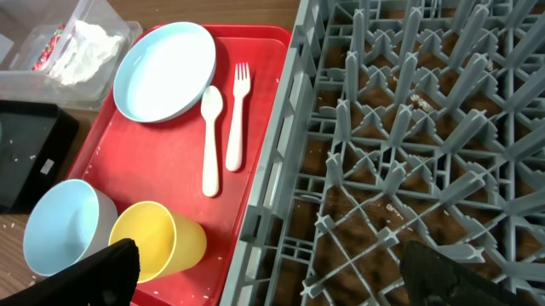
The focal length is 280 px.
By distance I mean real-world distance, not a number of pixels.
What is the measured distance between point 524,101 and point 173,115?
0.403 meters

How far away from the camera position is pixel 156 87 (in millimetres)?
442

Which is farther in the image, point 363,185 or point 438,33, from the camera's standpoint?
point 438,33

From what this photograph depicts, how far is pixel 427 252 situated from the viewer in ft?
0.269

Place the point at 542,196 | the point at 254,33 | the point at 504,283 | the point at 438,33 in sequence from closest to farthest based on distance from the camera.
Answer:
the point at 542,196, the point at 504,283, the point at 438,33, the point at 254,33

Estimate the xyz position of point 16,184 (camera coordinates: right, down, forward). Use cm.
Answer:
(-42.4, 5.5, 45.9)

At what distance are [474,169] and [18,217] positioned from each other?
0.624 metres

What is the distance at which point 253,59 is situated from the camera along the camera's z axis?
1.339ft

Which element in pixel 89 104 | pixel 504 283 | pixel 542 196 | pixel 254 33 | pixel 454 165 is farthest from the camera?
pixel 89 104

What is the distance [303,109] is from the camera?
1.017 feet

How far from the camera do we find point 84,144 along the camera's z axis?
42.7 centimetres

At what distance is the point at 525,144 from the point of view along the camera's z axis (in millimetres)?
235

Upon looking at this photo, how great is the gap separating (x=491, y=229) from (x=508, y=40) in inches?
8.11

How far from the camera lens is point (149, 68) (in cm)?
46.1

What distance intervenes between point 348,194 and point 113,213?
0.313 metres

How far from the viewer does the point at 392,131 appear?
0.278 metres

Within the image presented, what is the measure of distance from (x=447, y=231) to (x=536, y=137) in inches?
4.20

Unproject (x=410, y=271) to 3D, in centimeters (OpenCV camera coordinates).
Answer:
(4.6, 3.9, 9.0)

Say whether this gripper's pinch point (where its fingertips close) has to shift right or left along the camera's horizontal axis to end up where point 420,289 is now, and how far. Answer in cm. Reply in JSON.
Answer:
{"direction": "right", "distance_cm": 4.6}

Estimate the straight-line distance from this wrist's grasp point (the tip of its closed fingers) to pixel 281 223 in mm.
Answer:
207

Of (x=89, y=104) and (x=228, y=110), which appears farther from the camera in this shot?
(x=89, y=104)

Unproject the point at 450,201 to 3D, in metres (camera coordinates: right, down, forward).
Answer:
(0.169, 0.046, 0.257)

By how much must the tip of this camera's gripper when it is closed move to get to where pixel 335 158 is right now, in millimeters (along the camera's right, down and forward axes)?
(57, -29, 147)

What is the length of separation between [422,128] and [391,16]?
0.164 meters

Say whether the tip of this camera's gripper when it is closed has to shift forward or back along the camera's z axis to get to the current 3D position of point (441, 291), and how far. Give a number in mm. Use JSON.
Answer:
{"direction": "back", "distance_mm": 20}

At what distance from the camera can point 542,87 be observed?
0.773 feet

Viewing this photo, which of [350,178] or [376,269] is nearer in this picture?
[376,269]
